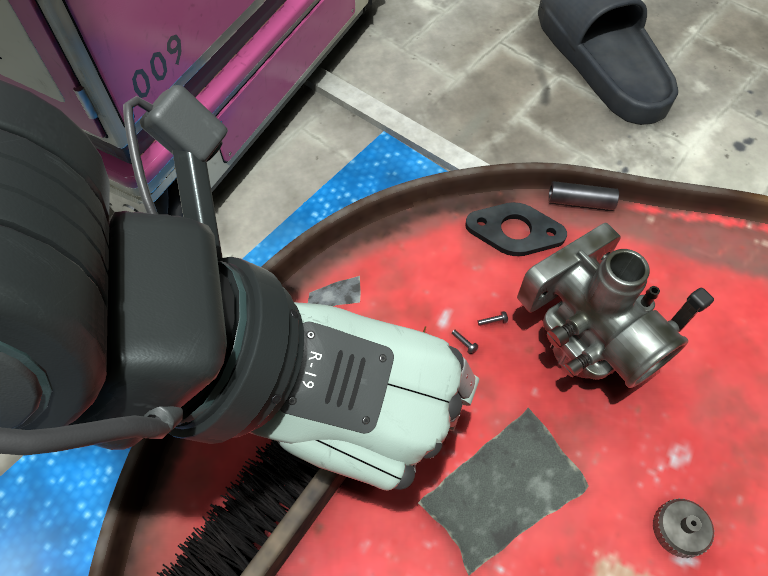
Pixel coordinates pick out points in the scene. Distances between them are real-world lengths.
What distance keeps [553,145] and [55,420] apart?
2.575 feet

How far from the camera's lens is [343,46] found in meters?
0.95

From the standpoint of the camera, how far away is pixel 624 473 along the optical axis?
377 millimetres

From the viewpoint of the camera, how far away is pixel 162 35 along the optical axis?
1.933 ft

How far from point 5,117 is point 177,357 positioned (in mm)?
77

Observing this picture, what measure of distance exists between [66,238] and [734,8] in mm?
1112

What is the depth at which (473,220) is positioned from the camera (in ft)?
1.50

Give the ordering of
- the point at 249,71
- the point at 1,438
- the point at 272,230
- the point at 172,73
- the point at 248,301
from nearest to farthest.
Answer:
the point at 1,438 → the point at 248,301 → the point at 172,73 → the point at 249,71 → the point at 272,230

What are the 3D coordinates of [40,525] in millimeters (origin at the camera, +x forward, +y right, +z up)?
(624, -326, -226)

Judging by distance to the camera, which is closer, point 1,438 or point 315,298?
point 1,438

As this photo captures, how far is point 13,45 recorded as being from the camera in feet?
1.77

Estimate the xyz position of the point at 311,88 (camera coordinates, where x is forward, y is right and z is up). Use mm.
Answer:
(912, -101, 277)

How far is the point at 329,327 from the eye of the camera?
0.24 metres

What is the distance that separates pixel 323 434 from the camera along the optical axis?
0.813 feet

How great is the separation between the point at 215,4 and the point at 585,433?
52.1 cm

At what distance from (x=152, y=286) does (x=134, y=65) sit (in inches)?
17.67

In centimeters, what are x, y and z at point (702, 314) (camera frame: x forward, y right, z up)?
(42.8, 20.7, -1.7)

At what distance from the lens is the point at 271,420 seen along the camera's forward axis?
23.9 cm

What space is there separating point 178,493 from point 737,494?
0.32m

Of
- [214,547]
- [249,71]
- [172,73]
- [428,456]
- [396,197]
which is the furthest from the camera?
[249,71]

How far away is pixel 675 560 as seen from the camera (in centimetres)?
35.4

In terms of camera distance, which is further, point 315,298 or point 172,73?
point 172,73

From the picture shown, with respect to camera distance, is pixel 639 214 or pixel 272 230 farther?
pixel 272 230
